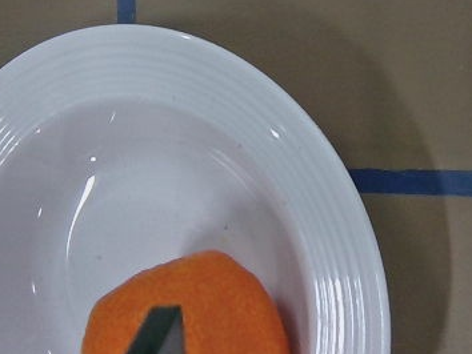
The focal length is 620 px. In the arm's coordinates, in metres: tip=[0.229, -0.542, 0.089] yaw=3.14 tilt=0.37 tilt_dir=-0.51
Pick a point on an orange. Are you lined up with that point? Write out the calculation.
Orange: at (235, 340)
Where the gripper would land: (424, 255)
Error right in the picture ≈ -0.057 m
Error up in the picture ≈ -0.022 m
Picture right, in the arm's axes = (cos(yaw), sin(yaw)) = (cos(3.14), sin(3.14)) = (-1.000, 0.002)
Picture up, in the arm's axes = (-sin(yaw), cos(yaw)) = (-0.002, -1.000)
Move = error right * picture right + error up * picture up = -0.057 * (-1.000, 0.002) + (-0.022) * (-0.002, -1.000) = (0.057, 0.022) m
Target = tip + move = (0.229, -0.542) + (0.057, 0.022) = (0.286, -0.520) m
Distance to move = sqrt(0.057^2 + 0.022^2) = 0.061 m
Lined up (within 0.02 m)? 0.061 >= 0.02, so no
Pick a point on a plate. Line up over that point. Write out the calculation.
Plate: at (126, 147)
Where the gripper would land: (424, 255)
Error right in the picture ≈ -0.123 m
Error up in the picture ≈ 0.044 m
Picture right, in the arm's axes = (cos(yaw), sin(yaw)) = (cos(3.14), sin(3.14)) = (-1.000, 0.002)
Picture up, in the arm's axes = (-sin(yaw), cos(yaw)) = (-0.002, -1.000)
Move = error right * picture right + error up * picture up = -0.123 * (-1.000, 0.002) + 0.044 * (-0.002, -1.000) = (0.123, -0.044) m
Target = tip + move = (0.229, -0.542) + (0.123, -0.044) = (0.352, -0.586) m
Distance to move = sqrt(0.123^2 + (-0.044)^2) = 0.131 m
Lined up to begin with (within 0.02 m)? 0.131 >= 0.02, so no
